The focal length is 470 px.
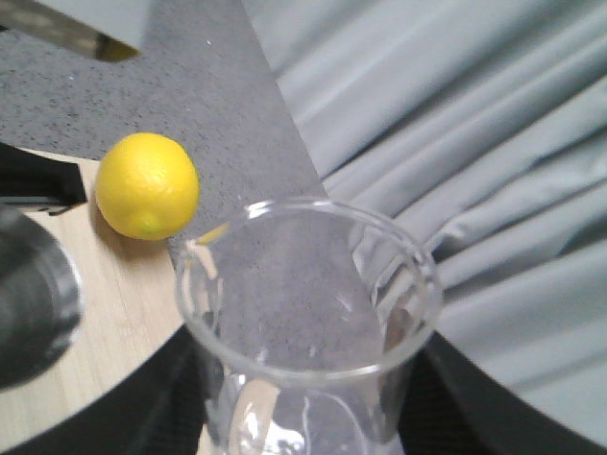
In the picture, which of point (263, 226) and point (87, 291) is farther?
point (87, 291)

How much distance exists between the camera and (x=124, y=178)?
288 mm

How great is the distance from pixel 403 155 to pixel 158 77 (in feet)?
0.994

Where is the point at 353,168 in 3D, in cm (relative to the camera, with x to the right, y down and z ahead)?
(7.0, -8.2, 64.8)

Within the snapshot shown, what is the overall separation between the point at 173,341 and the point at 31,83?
13.60 inches

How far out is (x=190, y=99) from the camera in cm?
51.7

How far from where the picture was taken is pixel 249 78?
655 mm

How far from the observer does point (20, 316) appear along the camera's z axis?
4.74 inches

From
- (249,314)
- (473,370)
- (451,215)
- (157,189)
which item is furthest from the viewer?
(451,215)

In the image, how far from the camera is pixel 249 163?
54.3 centimetres

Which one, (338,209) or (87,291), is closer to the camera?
(338,209)

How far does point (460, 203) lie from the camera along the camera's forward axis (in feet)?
1.754

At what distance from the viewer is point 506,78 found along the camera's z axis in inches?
20.52

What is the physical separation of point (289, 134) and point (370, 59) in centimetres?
15.1

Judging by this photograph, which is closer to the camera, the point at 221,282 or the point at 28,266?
the point at 221,282

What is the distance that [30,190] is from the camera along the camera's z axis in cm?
18.1

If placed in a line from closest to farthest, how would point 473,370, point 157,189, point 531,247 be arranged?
point 473,370 < point 157,189 < point 531,247

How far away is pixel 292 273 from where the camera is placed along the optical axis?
0.356 ft

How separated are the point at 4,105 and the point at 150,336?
19.3 cm

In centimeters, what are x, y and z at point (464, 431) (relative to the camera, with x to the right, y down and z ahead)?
(2.4, 3.0, 7.1)

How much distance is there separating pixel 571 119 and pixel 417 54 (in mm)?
203

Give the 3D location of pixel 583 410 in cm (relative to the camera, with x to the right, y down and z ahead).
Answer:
(29.8, 19.5, 50.6)

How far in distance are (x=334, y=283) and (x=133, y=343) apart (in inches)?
8.85
